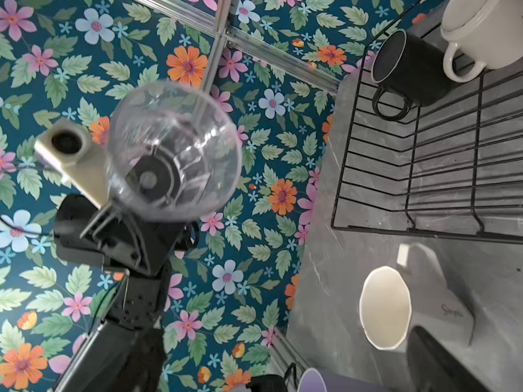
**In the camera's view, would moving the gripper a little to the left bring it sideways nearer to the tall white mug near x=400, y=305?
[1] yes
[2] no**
[2]

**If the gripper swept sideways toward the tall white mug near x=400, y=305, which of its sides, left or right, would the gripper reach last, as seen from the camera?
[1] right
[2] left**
[1]

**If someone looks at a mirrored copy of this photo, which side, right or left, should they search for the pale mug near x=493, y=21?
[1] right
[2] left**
[2]

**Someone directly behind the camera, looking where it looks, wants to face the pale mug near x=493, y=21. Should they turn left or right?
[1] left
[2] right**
[2]

